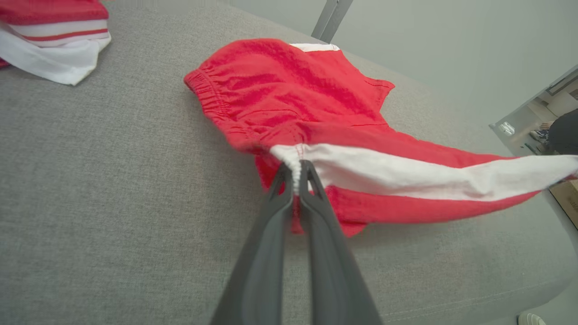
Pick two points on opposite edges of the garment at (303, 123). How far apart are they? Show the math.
True span: about 26.8 cm
Edges: (191, 72), (494, 210)
Span in the image = sqrt((494 - 191)^2 + (210 - 72)^2) = 333 px
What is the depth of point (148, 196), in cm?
16.0
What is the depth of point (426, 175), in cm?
13.7
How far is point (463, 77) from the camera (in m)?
0.912
